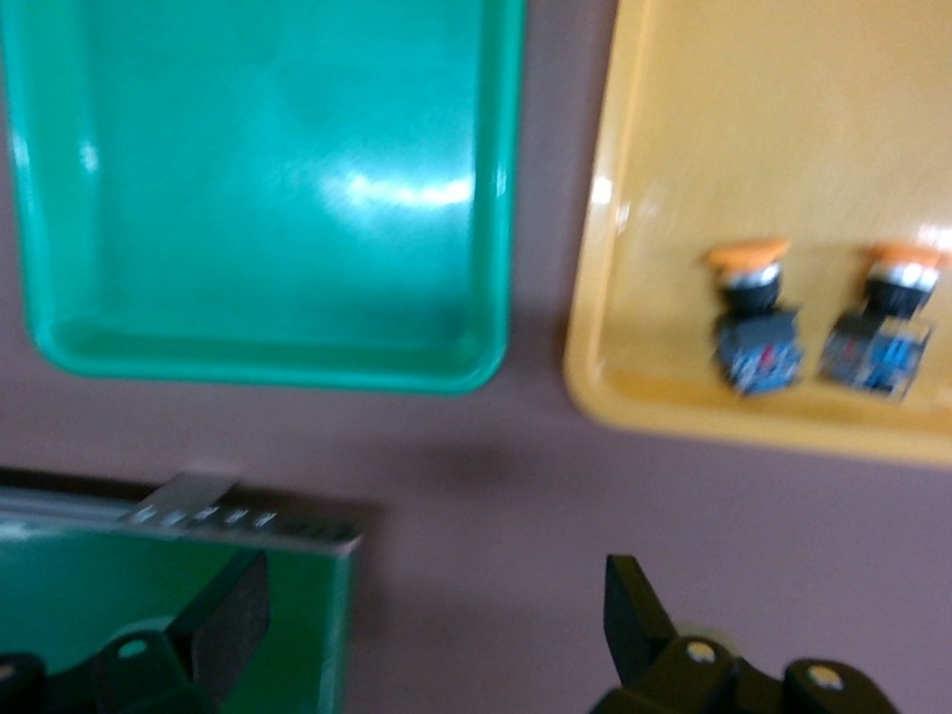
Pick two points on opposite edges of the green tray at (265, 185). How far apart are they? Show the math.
Physical span ≈ 25.2 cm
Opposite edges: (17, 196), (512, 196)
Apparent span = 512 - 17 = 495 px
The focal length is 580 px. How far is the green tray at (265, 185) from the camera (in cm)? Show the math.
Distance = focal length · physical span / apparent span = 580 · 25.2 / 495 = 29.5 cm
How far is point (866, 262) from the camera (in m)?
0.32
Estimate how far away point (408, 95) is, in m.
0.30
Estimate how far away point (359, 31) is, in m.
0.29
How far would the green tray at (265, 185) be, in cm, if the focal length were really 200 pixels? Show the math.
Distance = focal length · physical span / apparent span = 200 · 25.2 / 495 = 10.2 cm
